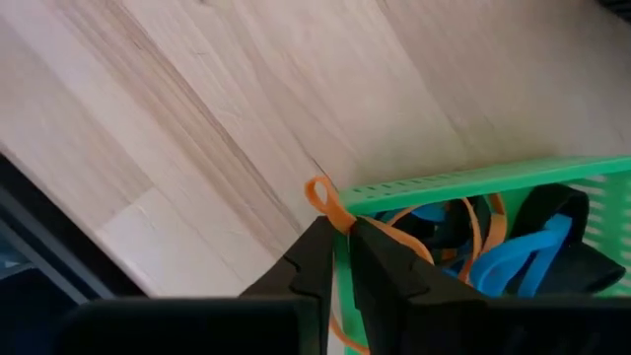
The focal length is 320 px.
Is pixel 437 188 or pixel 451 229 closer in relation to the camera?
pixel 437 188

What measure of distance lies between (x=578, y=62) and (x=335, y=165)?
0.133 meters

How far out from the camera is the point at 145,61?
15.0cm

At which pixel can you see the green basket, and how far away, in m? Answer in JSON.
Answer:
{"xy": [463, 182], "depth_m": 0.125}

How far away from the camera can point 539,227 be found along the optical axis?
158 mm

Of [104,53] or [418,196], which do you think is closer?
[418,196]

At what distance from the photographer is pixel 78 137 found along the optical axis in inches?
6.15

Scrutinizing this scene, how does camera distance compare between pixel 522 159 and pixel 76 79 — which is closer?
pixel 76 79

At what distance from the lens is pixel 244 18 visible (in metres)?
0.148

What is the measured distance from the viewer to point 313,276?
0.214 feet

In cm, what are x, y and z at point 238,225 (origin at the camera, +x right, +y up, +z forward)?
(-4.1, -2.6, 17.1)

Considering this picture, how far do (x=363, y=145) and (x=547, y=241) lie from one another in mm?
100

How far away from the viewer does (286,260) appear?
0.072 meters

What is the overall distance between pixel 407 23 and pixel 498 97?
0.060 m

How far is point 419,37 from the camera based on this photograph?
154mm

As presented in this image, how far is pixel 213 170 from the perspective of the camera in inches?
6.43

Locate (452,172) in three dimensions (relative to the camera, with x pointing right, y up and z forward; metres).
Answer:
(0.073, 0.002, 0.170)

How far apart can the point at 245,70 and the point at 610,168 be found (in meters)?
0.161
